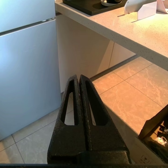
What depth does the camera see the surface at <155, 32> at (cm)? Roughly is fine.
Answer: 60 centimetres
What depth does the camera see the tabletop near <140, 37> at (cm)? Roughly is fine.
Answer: 57 centimetres
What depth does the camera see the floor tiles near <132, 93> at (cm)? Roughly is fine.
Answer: 151 centimetres
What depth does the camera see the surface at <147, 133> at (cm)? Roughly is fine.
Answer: 110 centimetres
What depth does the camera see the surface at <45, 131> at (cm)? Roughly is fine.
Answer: 117 centimetres
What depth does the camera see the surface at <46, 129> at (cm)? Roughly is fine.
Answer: 118 centimetres
